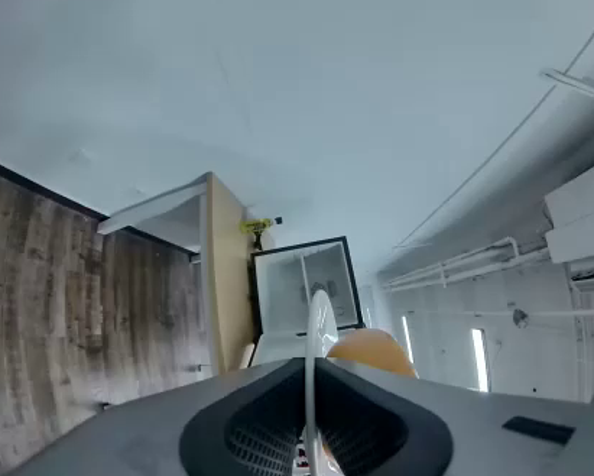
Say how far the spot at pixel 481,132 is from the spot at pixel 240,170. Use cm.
About 103.7 centimetres.
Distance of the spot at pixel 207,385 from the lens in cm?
About 7.5 centimetres.
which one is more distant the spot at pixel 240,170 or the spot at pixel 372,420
The spot at pixel 240,170.
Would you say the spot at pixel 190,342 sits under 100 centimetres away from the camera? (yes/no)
No.
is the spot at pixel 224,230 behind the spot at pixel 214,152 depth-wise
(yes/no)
Yes.
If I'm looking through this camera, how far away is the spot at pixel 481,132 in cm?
About 72.2 centimetres.
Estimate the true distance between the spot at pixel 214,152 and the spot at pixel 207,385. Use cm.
About 78.2 centimetres.
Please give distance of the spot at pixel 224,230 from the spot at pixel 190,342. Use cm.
About 114.4 centimetres.
